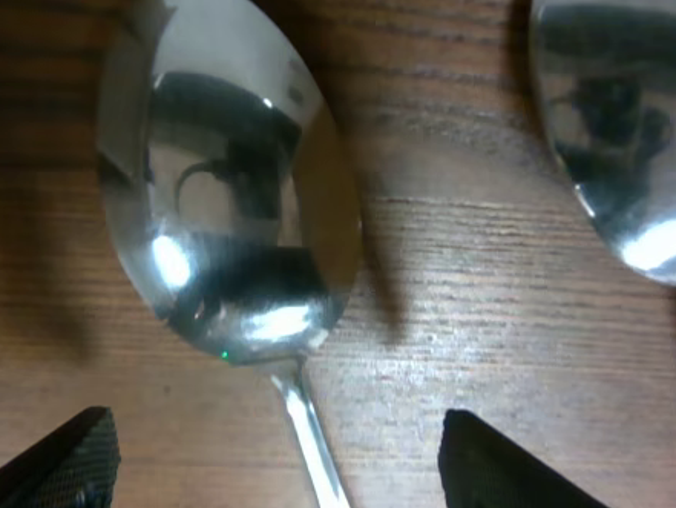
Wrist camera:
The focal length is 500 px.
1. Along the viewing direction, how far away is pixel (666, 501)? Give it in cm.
15.2 cm
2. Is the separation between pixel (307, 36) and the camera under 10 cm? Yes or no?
Yes
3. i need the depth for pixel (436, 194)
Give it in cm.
10.0 cm
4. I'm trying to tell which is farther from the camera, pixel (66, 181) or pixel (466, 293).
Pixel (466, 293)
